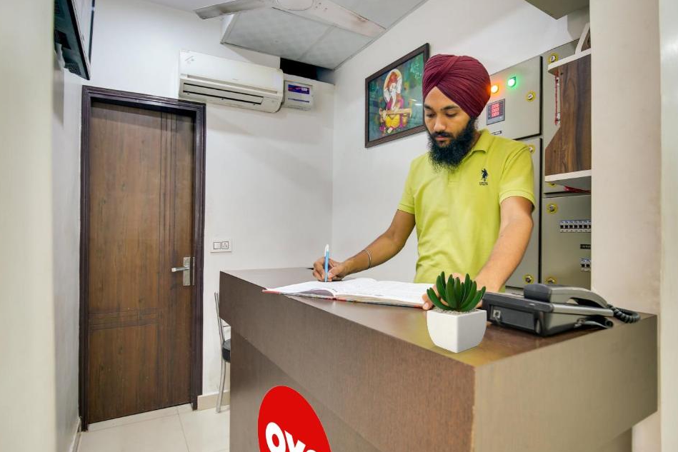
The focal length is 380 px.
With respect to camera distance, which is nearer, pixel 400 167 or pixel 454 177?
pixel 454 177

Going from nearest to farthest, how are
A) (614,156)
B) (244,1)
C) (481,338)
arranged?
(481,338) → (614,156) → (244,1)

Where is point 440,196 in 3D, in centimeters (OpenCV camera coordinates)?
(41, -12, 153)

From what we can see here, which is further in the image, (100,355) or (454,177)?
(100,355)

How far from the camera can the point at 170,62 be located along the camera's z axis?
288cm

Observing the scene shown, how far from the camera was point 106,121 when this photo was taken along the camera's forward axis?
2781 millimetres

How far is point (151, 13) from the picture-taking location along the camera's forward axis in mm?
2793

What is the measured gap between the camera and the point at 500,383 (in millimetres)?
514

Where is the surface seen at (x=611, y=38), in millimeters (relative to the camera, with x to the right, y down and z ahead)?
(655, -453, 916)

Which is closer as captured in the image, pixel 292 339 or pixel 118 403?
pixel 292 339

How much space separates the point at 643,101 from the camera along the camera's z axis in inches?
33.6

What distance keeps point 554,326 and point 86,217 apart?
291 cm

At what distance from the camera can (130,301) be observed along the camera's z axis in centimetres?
286

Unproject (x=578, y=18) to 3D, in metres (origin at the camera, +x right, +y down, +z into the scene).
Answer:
(1.04, -0.90, 1.65)

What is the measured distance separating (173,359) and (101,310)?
2.17 feet

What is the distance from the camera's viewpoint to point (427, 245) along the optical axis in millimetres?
1569

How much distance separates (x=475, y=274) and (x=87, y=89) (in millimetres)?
2785

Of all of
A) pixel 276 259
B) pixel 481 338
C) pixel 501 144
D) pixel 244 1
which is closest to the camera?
pixel 481 338

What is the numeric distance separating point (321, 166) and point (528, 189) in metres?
2.41

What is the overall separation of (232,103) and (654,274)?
9.57ft

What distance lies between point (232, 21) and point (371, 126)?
1.27 m

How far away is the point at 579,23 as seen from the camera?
1647 millimetres

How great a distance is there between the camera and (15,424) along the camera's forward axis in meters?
0.74
